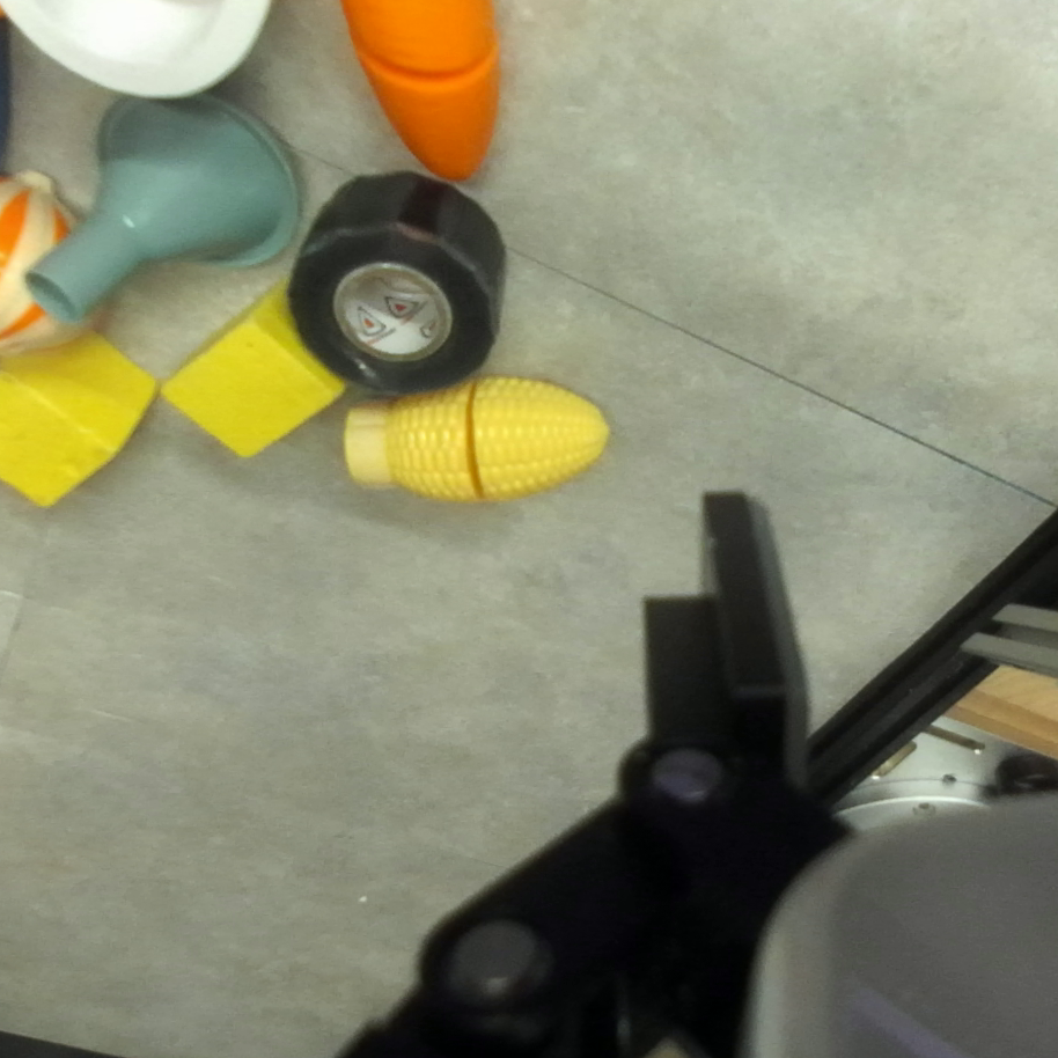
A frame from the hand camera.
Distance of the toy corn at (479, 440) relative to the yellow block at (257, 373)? 0.064 m
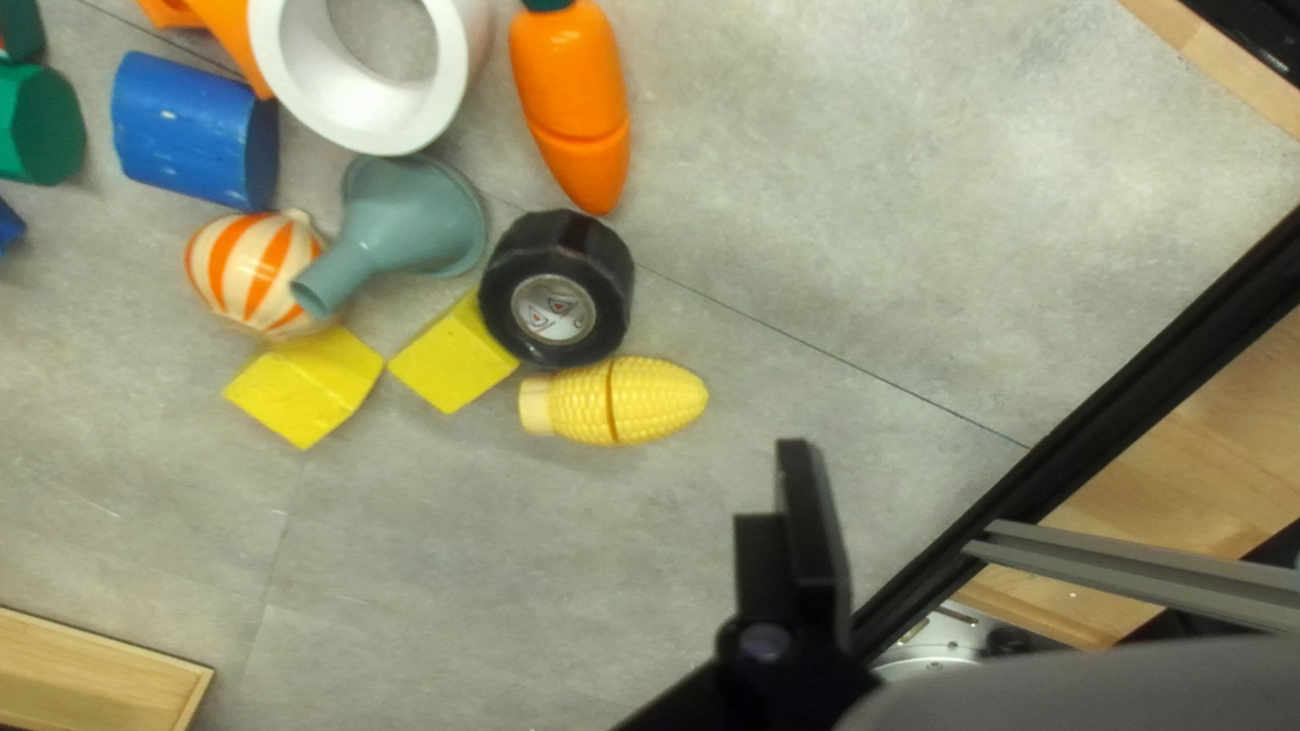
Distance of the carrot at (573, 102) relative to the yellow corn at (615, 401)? 0.121 m
